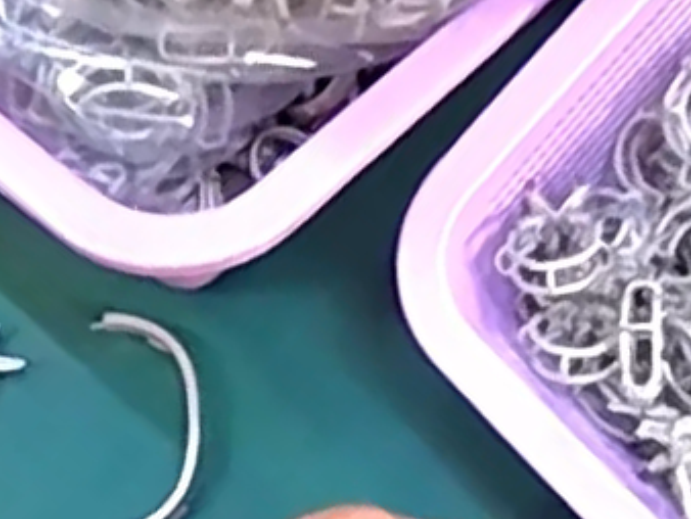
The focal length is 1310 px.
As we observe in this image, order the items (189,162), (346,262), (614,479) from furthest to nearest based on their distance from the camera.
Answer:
1. (346,262)
2. (189,162)
3. (614,479)

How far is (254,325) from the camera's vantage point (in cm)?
36.8

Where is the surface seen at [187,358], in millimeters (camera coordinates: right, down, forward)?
(-43, 27, 360)

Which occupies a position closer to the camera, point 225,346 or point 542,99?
point 542,99

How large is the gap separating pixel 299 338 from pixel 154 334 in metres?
0.040

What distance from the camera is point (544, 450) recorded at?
310mm

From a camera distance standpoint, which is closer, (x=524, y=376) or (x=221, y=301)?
(x=524, y=376)

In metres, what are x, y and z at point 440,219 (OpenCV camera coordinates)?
(0.023, -0.010, 0.322)

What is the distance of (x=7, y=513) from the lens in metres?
0.337

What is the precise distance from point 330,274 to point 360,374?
3.2 cm

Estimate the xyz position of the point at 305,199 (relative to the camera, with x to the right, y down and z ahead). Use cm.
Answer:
(-0.9, -1.4, 30.2)

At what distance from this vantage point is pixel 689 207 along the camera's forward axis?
0.336m

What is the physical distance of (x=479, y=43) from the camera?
1.054ft

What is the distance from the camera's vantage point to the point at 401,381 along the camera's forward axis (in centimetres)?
36.7

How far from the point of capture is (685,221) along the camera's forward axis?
33.6cm

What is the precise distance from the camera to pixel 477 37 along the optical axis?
0.322 meters

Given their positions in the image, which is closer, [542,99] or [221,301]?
[542,99]

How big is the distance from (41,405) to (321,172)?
10.7 centimetres

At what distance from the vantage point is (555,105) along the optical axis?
0.324m

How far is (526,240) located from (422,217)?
0.100 ft

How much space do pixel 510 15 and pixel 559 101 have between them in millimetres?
25

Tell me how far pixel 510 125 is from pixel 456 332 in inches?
2.08

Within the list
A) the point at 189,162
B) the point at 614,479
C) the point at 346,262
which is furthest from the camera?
the point at 346,262
